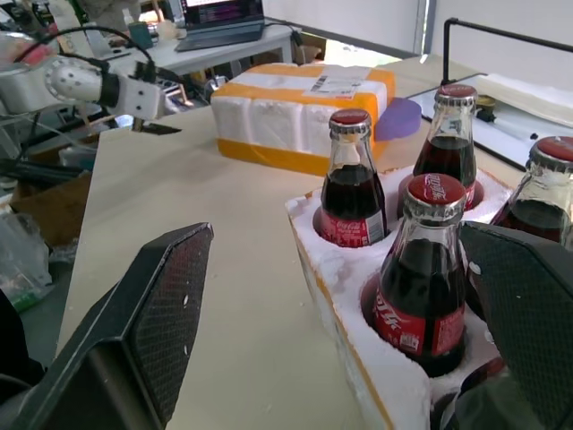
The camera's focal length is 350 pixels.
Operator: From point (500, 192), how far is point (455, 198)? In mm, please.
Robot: Roughly 160 mm.
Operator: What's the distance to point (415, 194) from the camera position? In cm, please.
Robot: Roughly 16.3 cm.
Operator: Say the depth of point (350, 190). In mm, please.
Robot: Roughly 249 mm.
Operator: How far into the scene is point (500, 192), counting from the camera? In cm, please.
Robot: Roughly 28.1 cm.
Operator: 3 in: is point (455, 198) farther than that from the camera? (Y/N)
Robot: Y.
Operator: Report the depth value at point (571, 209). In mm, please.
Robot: Roughly 190 mm.
